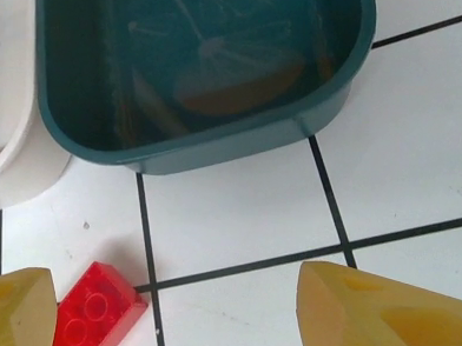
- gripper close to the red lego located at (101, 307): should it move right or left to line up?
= left
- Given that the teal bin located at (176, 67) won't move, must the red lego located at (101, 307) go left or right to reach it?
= right
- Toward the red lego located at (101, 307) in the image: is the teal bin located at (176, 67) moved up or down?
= down
